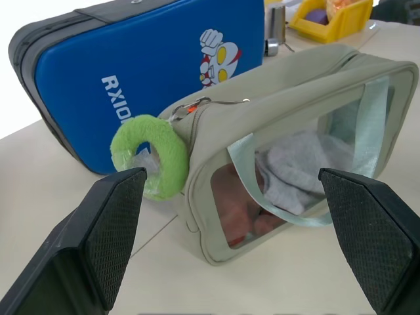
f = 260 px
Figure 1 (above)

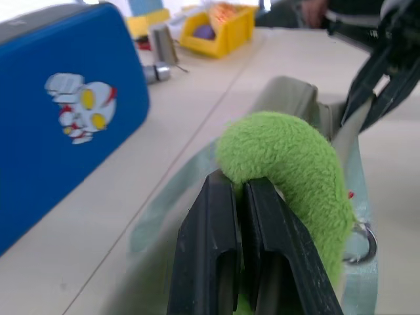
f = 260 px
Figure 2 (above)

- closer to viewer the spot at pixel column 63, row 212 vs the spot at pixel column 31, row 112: the spot at pixel column 31, row 112
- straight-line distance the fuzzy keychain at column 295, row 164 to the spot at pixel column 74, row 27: 32.2 cm
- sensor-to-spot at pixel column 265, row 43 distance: 63.5 cm
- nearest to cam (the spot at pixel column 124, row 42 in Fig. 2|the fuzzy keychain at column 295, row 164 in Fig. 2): the fuzzy keychain at column 295, row 164 in Fig. 2
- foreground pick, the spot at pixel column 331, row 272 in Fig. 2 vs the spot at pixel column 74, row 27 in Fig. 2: the spot at pixel column 331, row 272 in Fig. 2
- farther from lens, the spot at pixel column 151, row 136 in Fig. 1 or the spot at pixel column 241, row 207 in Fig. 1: the spot at pixel column 241, row 207 in Fig. 1
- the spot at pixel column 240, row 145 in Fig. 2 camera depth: 8.3 cm
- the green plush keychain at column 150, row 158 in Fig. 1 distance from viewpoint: 20.9 cm
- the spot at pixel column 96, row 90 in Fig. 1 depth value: 29.5 cm
